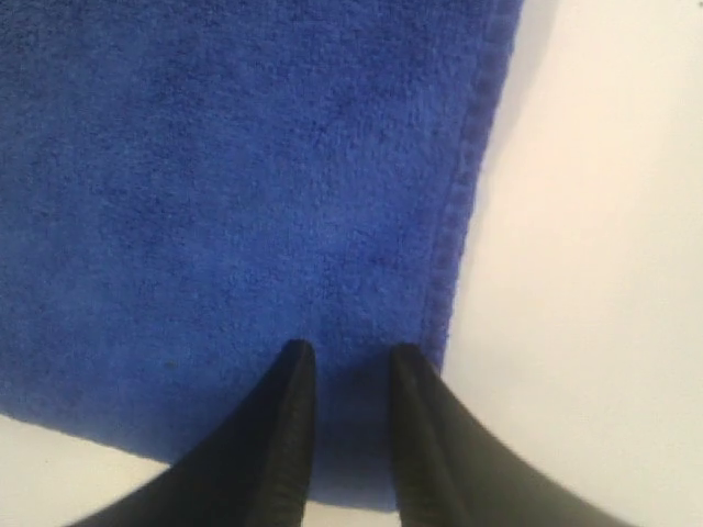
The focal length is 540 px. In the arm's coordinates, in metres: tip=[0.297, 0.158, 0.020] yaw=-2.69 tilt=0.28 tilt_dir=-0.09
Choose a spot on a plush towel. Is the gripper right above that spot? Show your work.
Plush towel: at (237, 178)
Where the gripper would land: (358, 364)
Error right in the picture ≈ -0.029 m
Error up in the picture ≈ 0.043 m
Picture right, in the arm's axes = (cos(yaw), sin(yaw)) = (cos(-2.69), sin(-2.69)) = (-0.900, -0.436)
Picture up, in the arm's axes = (-sin(yaw), cos(yaw)) = (0.436, -0.900)
Move = error right × picture right + error up × picture up = -0.029 × (-0.900, -0.436) + 0.043 × (0.436, -0.900) = (0.045, -0.026) m
New position = tip + move = (0.297, 0.158) + (0.045, -0.026) = (0.342, 0.132) m
Distance to move = √(0.045² + (-0.026)²) = 0.052 m
Lined up (within 0.02 m)? 0.052 ≥ 0.02, so no
